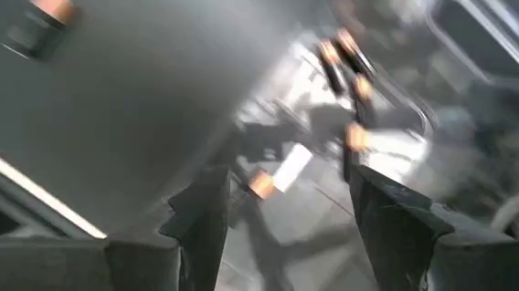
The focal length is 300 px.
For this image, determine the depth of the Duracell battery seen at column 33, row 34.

205 millimeters

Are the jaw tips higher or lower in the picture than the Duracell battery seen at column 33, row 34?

Lower

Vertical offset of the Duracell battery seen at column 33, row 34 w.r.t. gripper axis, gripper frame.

45 millimeters up

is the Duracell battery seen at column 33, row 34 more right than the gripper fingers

No

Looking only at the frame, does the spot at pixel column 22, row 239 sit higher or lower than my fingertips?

Lower

